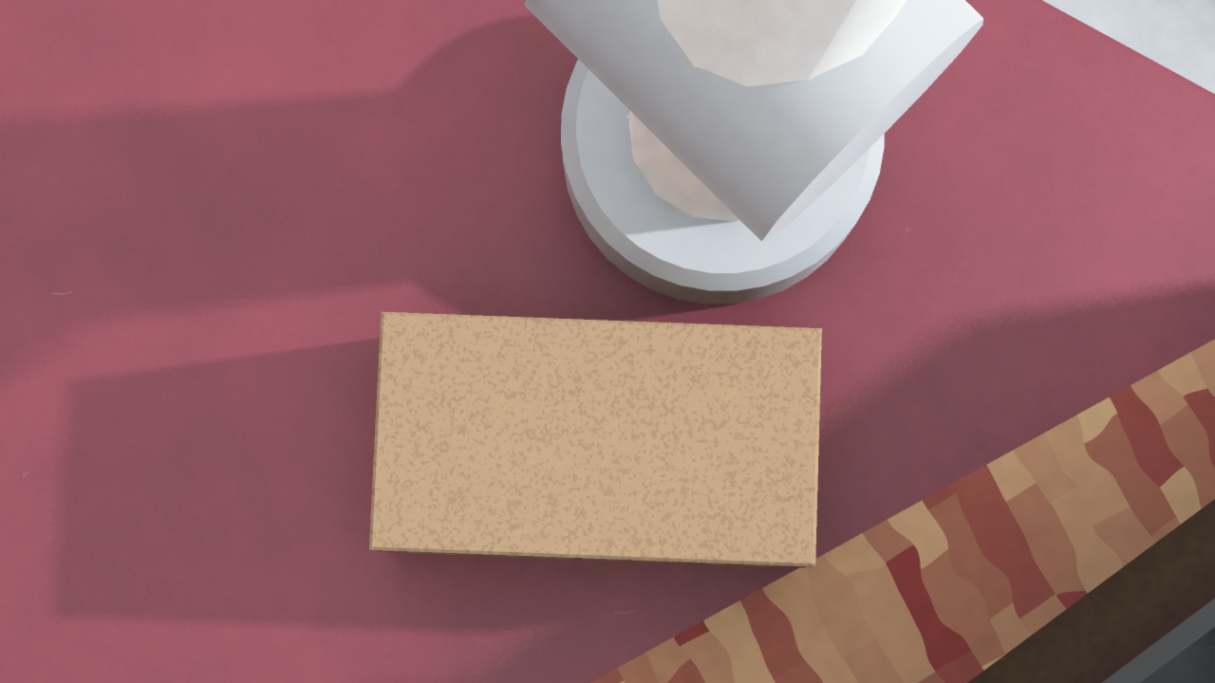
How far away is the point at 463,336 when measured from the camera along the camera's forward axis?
0.525 m

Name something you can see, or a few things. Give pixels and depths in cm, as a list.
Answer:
- box (596, 440): 52.2 cm

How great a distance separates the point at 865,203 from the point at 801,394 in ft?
0.190

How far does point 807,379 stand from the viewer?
0.524 m

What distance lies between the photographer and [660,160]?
0.502 meters

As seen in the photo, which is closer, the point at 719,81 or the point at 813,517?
the point at 719,81

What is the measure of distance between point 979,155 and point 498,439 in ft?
0.528

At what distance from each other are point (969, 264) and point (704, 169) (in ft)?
0.558

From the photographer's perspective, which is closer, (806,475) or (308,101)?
(806,475)

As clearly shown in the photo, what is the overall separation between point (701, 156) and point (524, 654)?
190mm

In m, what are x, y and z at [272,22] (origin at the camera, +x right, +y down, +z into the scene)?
(-0.093, -0.088, 0.586)

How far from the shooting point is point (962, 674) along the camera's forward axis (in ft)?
1.858

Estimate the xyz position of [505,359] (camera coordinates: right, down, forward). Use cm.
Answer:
(-2.5, 0.5, 52.4)

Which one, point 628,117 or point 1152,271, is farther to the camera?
point 1152,271

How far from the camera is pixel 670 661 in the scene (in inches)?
22.31

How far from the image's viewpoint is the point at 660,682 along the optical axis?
0.566 m

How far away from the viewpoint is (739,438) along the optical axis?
0.522 metres

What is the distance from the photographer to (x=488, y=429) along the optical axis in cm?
52.3
